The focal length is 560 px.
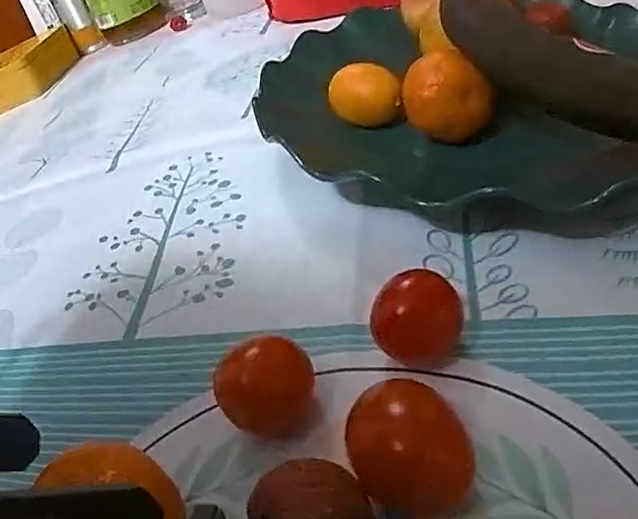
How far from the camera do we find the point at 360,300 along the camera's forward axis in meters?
0.191

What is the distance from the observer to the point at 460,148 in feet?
0.781

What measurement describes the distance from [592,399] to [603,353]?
0.70 inches

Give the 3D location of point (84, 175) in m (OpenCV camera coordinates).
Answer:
(-0.144, -0.057, 0.325)

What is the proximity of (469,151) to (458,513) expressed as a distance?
0.157 metres

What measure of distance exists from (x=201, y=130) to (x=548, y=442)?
260 mm

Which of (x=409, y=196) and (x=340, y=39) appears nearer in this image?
(x=409, y=196)

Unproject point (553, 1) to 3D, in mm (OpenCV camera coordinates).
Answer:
(138, -161, 290)

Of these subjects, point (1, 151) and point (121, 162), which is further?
point (1, 151)

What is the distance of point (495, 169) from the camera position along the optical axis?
221 mm

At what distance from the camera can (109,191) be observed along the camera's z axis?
0.299 meters

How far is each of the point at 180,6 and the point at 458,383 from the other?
1.709 feet

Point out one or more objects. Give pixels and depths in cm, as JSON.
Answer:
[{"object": "green dish", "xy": [526, 185], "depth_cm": 20.0}, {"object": "red tomato", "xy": [412, 446], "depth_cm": 11.9}, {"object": "dark banana", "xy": [599, 80], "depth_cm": 18.3}]

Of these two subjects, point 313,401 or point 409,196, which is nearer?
point 313,401

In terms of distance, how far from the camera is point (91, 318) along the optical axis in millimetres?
221

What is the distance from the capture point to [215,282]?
21.6cm

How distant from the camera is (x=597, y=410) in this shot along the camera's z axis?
0.140 metres

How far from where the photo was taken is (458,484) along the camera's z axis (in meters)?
0.118
